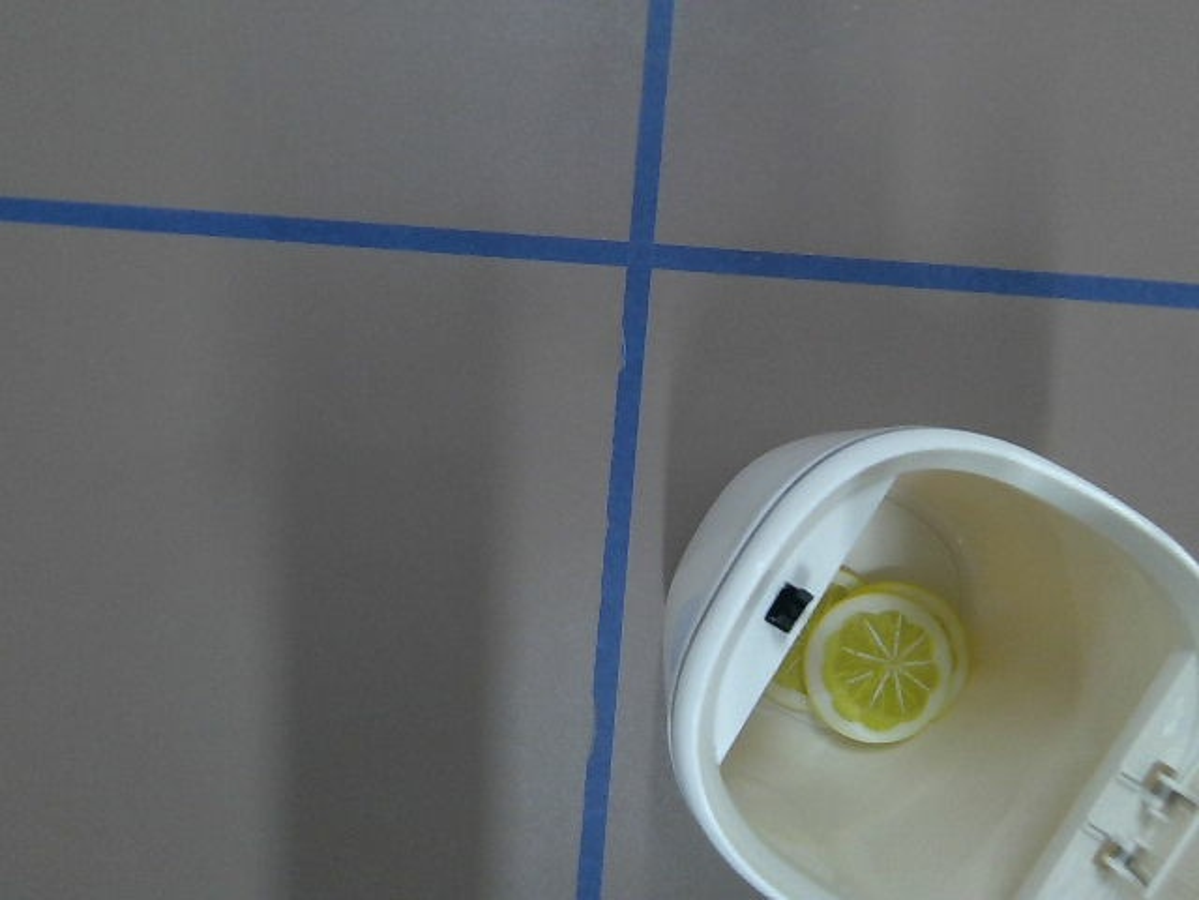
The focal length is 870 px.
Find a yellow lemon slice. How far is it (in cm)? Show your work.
Pixel: (881, 655)
Edges: (878, 589), (878, 741)
Apparent size = 741 - 589 = 152 px
Actual size: about 6.0 cm
Distance = focal length * actual size / apparent size = 870 * 6.0 / 152 = 34.3 cm
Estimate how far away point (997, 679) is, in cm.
33.1
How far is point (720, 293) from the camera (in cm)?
34.8
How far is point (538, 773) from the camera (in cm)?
35.7
